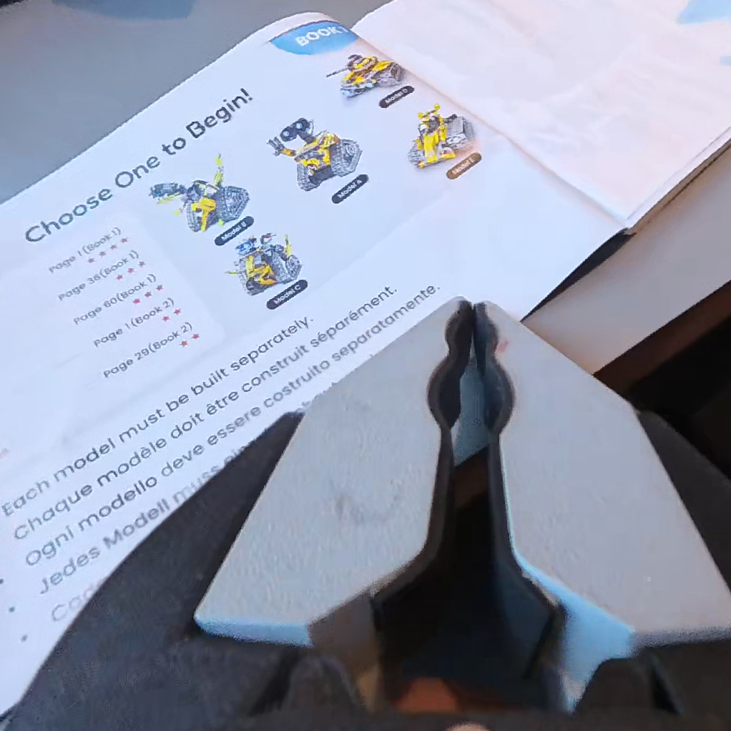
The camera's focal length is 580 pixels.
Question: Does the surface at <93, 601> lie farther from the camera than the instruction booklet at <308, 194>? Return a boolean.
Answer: false

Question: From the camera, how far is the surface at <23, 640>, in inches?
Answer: About 5.3 inches.

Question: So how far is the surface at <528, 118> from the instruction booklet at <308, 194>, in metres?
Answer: That's roughly 0.077 metres.

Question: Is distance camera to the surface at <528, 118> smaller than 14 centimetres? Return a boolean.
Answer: false

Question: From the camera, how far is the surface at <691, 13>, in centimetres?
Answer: I'd say 19.6 centimetres.

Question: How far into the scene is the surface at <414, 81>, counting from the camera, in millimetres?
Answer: Its depth is about 193 millimetres.

